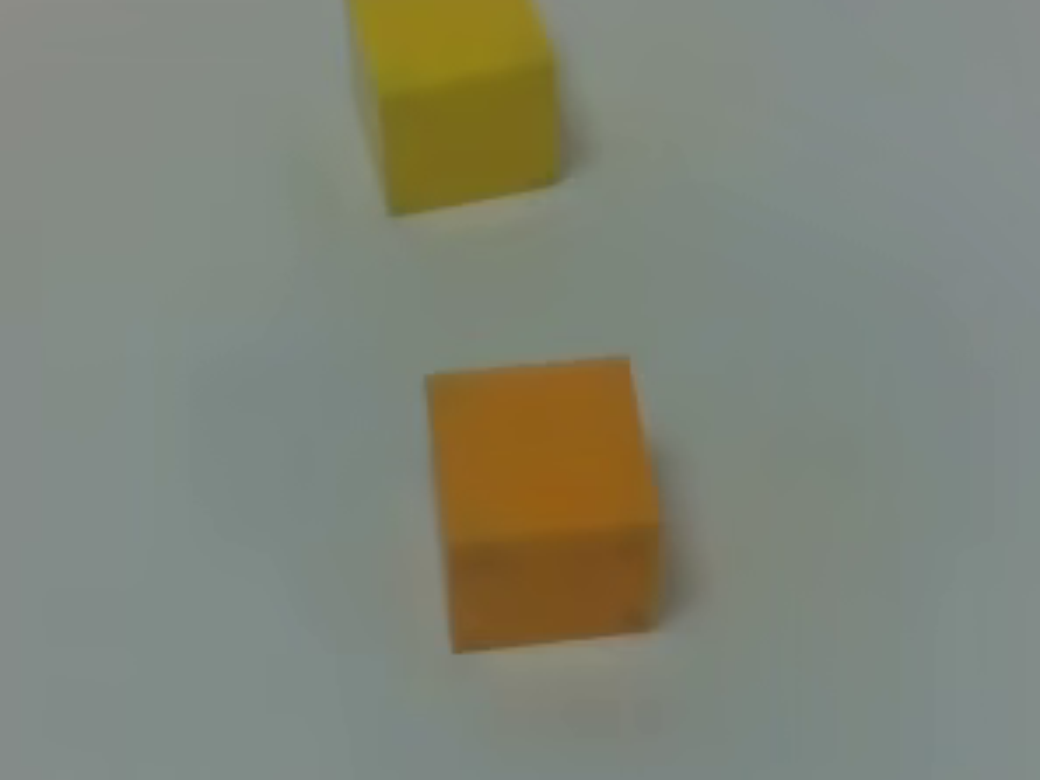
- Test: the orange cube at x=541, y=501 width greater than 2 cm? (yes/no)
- yes
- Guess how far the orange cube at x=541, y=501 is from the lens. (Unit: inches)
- approx. 15.4 in
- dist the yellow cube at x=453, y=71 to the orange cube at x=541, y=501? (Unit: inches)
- approx. 4.6 in
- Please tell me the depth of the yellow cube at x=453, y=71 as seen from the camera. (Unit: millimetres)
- approx. 461 mm
